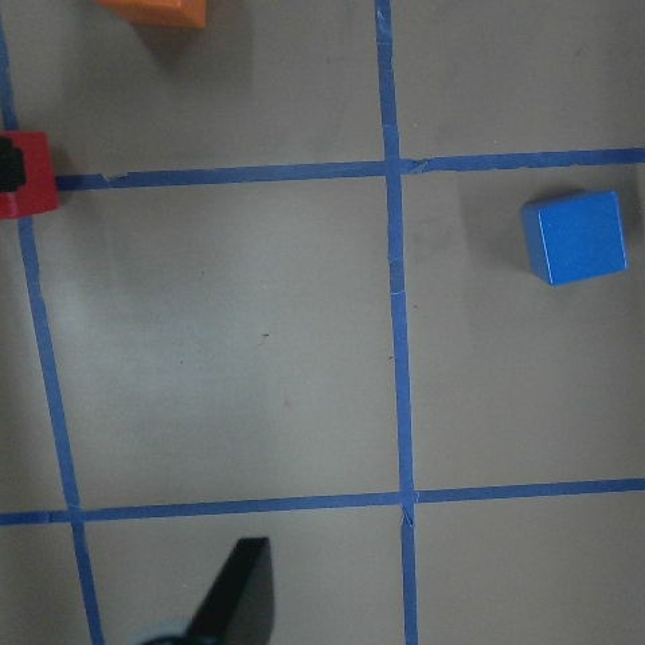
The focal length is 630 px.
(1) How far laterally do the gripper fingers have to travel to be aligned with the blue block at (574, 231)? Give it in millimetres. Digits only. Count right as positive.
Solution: 86
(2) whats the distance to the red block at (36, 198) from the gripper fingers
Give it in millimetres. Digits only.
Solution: 353
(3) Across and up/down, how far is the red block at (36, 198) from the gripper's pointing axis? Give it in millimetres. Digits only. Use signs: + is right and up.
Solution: -242, 109
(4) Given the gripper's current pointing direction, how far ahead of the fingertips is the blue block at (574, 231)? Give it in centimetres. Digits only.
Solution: 23.0
